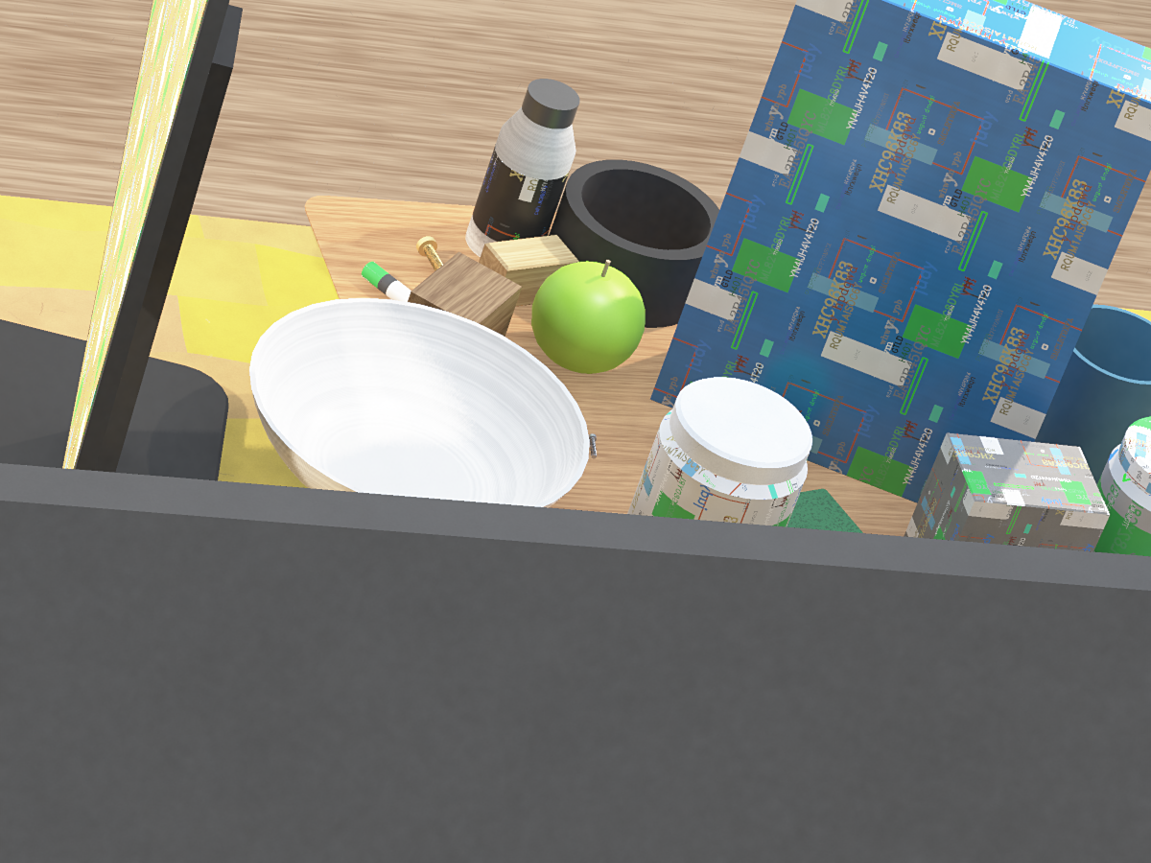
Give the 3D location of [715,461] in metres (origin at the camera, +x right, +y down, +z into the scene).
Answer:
(0.070, 0.015, 2.445)

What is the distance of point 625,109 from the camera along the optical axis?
4.427 meters

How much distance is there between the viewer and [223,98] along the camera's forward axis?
7.557 feet

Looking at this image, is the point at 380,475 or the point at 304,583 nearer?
the point at 304,583

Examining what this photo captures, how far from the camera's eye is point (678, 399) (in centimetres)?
247.0

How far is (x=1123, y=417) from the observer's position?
8.829ft

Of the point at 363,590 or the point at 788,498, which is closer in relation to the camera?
the point at 363,590

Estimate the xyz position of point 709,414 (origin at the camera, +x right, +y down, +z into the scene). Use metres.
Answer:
(0.068, -0.009, 2.465)

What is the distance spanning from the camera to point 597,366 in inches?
104.43

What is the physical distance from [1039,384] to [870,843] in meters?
0.822

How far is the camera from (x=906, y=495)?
2665 mm

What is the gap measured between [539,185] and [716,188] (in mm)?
1670

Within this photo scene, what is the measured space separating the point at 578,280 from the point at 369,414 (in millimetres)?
149

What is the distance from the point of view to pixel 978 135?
8.326ft

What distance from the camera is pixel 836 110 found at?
2550 millimetres

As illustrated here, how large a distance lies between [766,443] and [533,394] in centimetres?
17.1

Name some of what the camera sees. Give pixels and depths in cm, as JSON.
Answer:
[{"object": "bowl", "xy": [414, 406], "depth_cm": 258.9}]
